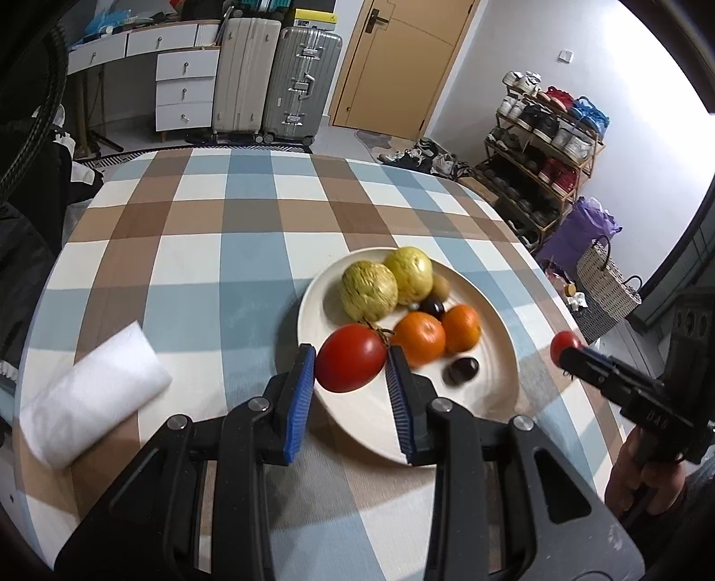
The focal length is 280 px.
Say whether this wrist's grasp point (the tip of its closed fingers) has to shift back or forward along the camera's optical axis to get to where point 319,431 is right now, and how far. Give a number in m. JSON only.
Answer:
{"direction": "forward", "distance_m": 0.059}

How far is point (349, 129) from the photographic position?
2.46 m

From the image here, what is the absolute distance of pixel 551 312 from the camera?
394mm

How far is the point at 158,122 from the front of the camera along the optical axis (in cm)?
126.5

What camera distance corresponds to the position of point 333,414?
0.17m

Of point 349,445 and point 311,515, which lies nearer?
point 311,515

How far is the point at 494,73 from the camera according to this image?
1791mm

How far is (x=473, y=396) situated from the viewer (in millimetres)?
240

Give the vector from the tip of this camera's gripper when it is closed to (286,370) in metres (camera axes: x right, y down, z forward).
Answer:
(-0.053, 0.039, 0.086)

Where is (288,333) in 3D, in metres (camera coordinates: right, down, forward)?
(-0.055, 0.046, 0.242)

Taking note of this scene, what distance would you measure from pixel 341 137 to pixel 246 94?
3.373 ft

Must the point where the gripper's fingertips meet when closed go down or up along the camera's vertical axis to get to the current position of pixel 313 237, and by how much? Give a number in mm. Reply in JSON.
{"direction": "up", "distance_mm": 90}

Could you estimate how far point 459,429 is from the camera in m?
0.06

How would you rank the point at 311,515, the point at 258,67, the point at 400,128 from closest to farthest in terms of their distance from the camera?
the point at 311,515 < the point at 258,67 < the point at 400,128

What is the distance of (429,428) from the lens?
0.07 m

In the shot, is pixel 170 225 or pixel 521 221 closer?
pixel 170 225

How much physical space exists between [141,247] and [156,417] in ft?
0.64

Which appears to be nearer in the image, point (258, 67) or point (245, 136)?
point (258, 67)

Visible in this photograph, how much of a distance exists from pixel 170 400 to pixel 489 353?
1.043 feet

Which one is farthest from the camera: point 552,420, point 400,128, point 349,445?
point 400,128

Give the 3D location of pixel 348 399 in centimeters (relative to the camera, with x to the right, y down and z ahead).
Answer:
(-0.2, 9.5, 21.0)

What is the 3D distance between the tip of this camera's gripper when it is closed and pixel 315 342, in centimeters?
10.6

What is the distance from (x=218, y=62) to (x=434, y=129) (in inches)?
93.39

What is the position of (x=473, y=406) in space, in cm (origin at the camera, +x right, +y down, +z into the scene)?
(12.1, 12.2, 23.1)

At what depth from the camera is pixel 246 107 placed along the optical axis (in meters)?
1.44

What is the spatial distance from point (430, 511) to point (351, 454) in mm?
88

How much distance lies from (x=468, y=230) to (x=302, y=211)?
308 mm
